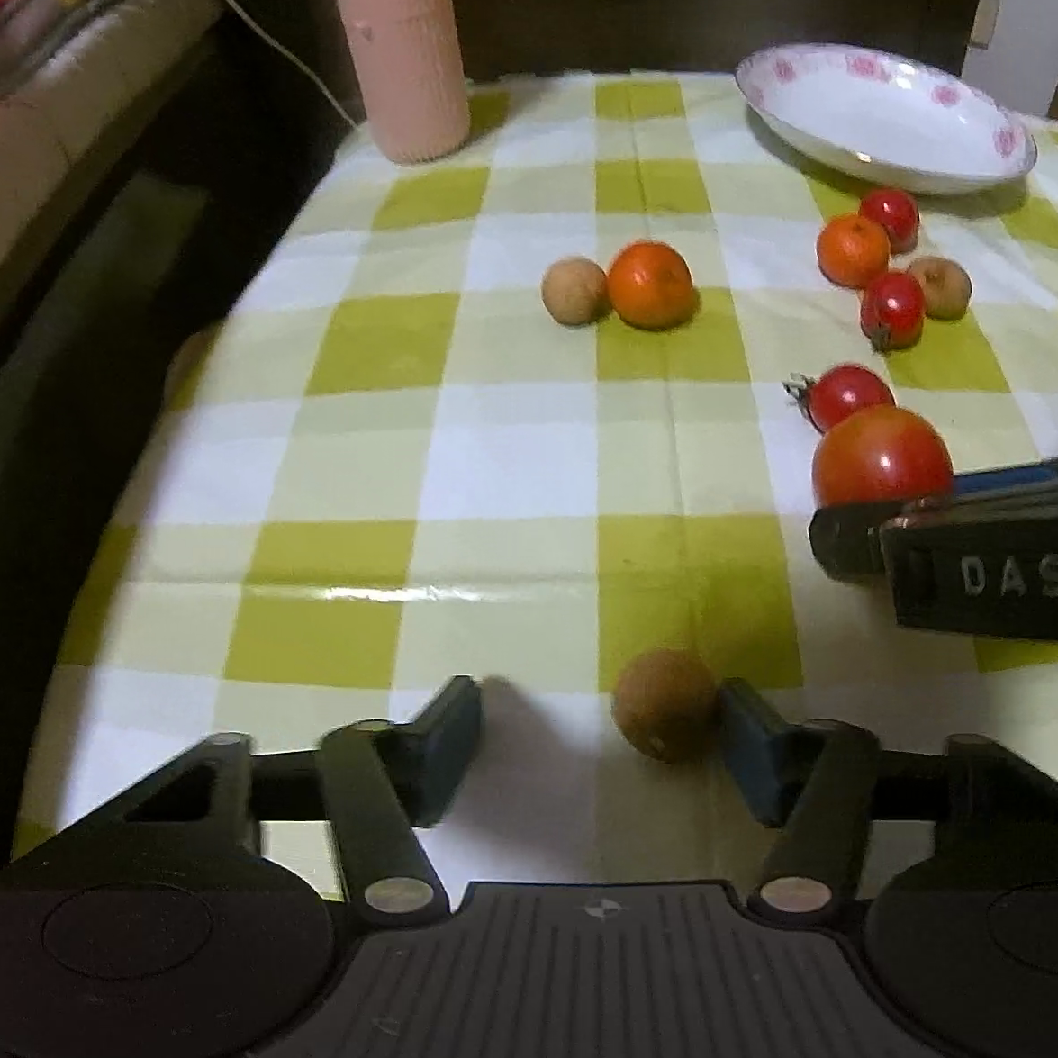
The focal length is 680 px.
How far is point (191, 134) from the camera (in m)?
0.316
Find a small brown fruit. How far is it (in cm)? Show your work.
Position in the image: (665, 694)
Edges: (664, 649), (664, 762)
Span in the image = 762 − 649 = 113 px
True span ≈ 2.9 cm
Depth = focal length × true span / span in the image = 680 × 2.9 / 113 = 17.5 cm
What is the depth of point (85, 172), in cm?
21.9
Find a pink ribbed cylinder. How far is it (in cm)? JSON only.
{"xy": [405, 93], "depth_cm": 29.3}
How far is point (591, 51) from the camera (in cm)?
39.7
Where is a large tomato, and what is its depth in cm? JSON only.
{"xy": [885, 455], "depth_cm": 17.5}
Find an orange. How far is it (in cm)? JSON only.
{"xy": [650, 284], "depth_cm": 23.3}
